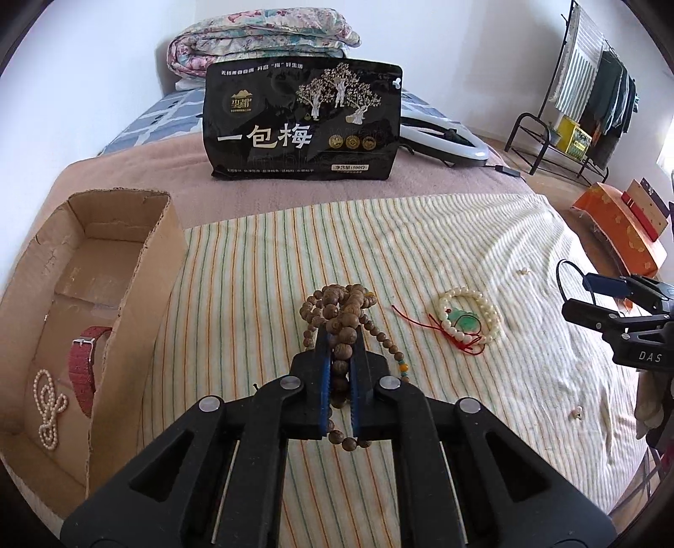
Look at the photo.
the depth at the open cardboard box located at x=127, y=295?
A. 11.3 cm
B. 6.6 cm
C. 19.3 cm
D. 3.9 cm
A
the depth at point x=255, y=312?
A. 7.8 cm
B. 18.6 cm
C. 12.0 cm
B
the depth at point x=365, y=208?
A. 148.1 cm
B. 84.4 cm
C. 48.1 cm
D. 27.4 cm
D
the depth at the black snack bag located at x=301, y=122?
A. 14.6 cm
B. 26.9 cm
B
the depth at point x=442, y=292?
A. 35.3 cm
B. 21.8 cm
B
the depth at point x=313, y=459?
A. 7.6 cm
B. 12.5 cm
B
